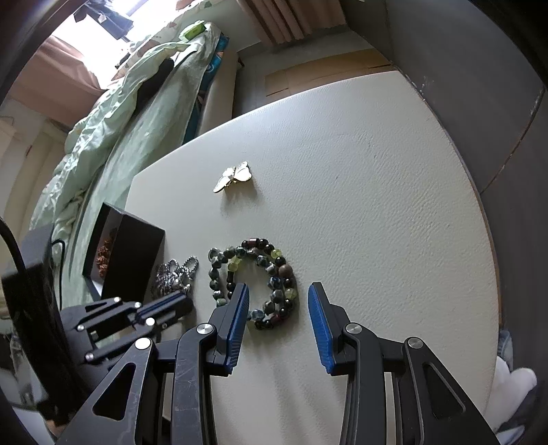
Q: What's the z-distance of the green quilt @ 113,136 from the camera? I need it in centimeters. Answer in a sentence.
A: The camera is separated from the green quilt @ 113,136 by 46.2cm.
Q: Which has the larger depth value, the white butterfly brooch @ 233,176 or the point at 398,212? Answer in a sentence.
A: Of the pair the white butterfly brooch @ 233,176 and the point at 398,212, the one farther out is the white butterfly brooch @ 233,176.
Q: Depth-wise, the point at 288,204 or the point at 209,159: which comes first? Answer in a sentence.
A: In the comparison between the point at 288,204 and the point at 209,159, the closer to the camera is the point at 288,204.
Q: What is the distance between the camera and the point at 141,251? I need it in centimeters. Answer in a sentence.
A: Seen from the camera, the point at 141,251 lies at a depth of 19.9cm.
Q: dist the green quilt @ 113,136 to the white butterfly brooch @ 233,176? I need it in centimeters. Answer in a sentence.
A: The green quilt @ 113,136 and the white butterfly brooch @ 233,176 are 60.9cm apart.
